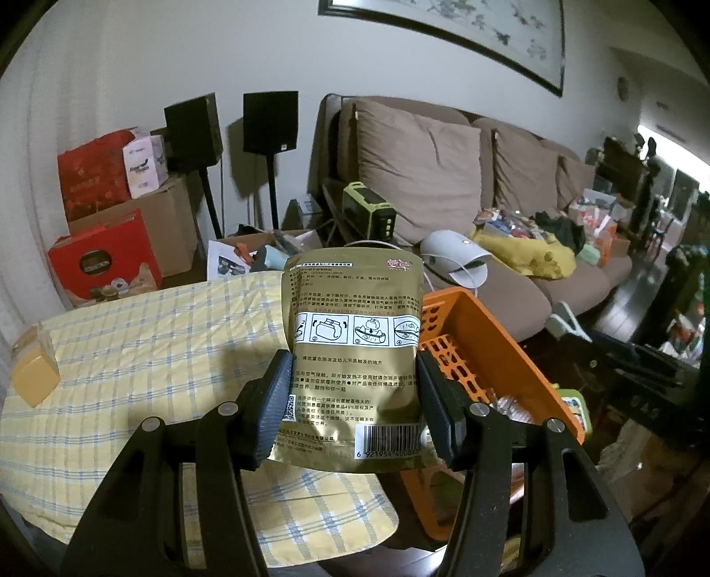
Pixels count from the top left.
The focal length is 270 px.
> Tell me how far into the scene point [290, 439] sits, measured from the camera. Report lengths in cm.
About 10 cm from the camera.
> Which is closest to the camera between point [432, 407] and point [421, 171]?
Point [432, 407] is closer.
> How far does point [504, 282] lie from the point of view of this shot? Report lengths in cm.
It's 77 cm away.
